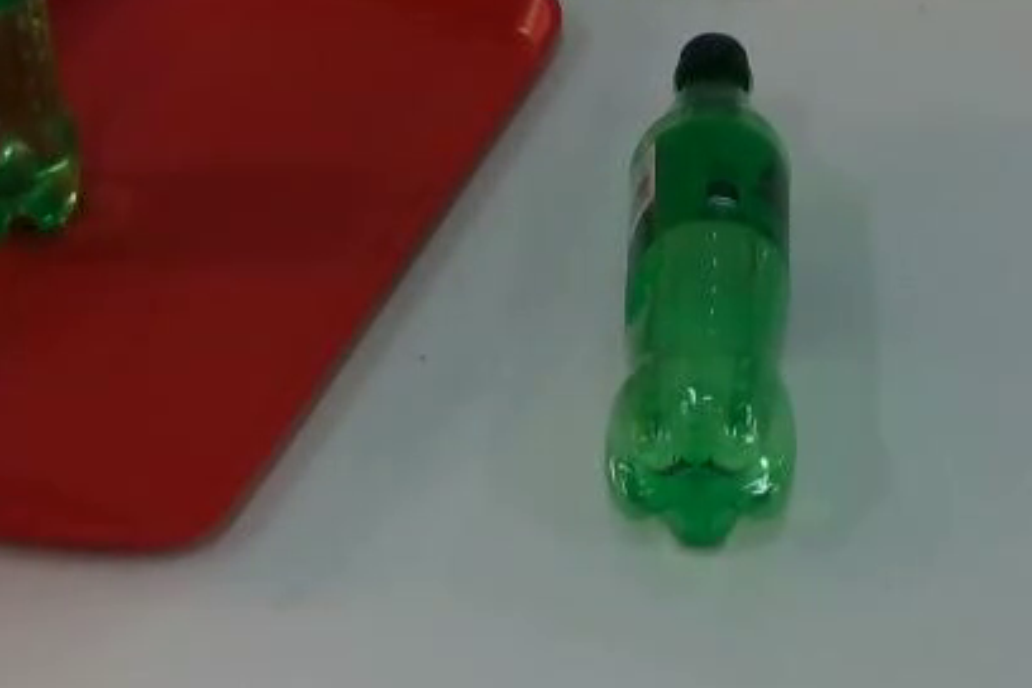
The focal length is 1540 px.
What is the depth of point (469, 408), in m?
0.553
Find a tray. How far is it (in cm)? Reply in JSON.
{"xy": [294, 77], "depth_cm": 68.9}
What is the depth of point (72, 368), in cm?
57.3
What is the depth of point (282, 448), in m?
0.545
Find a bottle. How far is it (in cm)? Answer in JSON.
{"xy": [699, 433], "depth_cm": 47.5}
